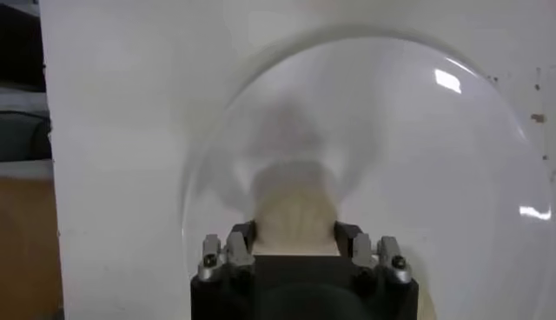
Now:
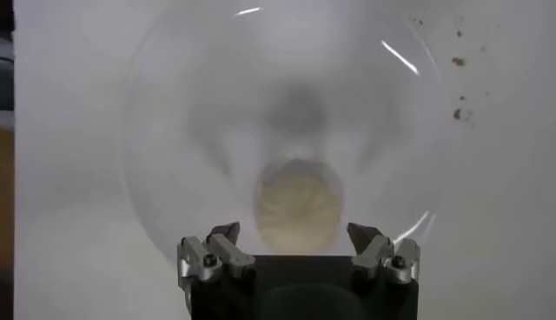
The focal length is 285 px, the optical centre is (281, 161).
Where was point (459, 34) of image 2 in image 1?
[537, 88]
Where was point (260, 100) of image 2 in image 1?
[332, 183]
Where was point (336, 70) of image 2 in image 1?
[412, 142]
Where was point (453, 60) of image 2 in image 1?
[533, 117]
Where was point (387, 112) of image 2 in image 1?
[468, 183]
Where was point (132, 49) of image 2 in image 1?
[186, 138]
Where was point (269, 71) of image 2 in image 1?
[340, 151]
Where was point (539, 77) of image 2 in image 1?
out of view
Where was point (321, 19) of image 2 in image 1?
[396, 91]
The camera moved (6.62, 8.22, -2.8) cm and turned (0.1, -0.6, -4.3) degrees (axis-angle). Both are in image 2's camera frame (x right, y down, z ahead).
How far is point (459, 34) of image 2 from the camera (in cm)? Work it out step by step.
Match in image 1: (537, 88)
Lens distortion: small
With the camera's turn undone = (537, 88) rotated by (-0.1, 0.6, 4.3) degrees = (547, 108)
Disparity in x = 547 - 459 = 88 px
Pixels from centre = 547 - 281 = 266 px
Depth = (focal length * move right - pixels from centre * move ahead) / disparity = (285 * 6.62 - 266 * (-2.8)) / 88 = (1886.7 - (-744.8)) / 88 = 2631.5 / 88 = 29.9 cm
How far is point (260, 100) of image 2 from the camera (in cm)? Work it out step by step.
Match in image 1: (332, 183)
Lens distortion: small
With the camera's turn undone = (332, 183) rotated by (-0.1, 0.6, 4.3) degrees = (333, 187)
Disparity in y = 187 - 100 = 87 px
Pixels from centre = 187 - 161 = 26 px
Depth = (focal length * move down - pixels from centre * move ahead) / disparity = (285 * 8.22 - 26 * (-2.8)) / 87 = (2342.7 - (-72.8)) / 87 = 2415.5 / 87 = 27.8 cm
